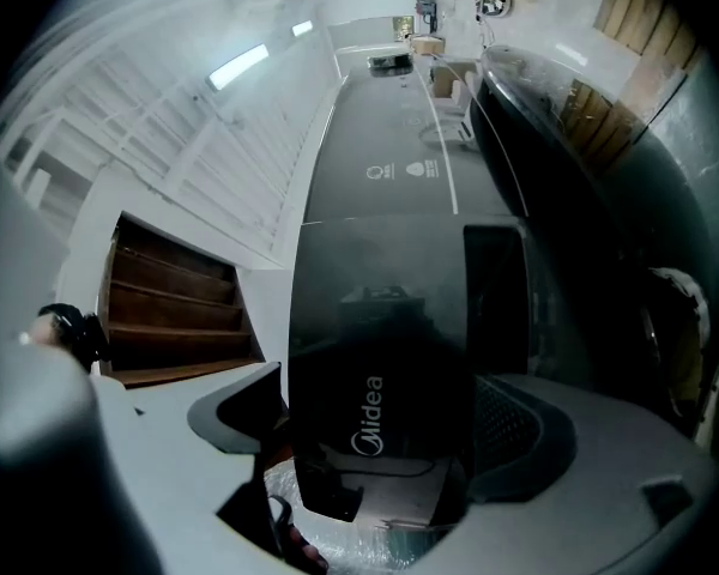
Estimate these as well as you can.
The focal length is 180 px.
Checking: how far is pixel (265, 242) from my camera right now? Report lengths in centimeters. 242.4 cm.
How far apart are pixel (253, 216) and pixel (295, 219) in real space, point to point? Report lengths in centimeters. 82.9 cm.
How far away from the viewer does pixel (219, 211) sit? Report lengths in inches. 63.4 in.
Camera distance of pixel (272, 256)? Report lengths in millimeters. 2325 mm.
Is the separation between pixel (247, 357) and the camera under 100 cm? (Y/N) N.
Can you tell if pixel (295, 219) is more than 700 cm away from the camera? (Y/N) N.
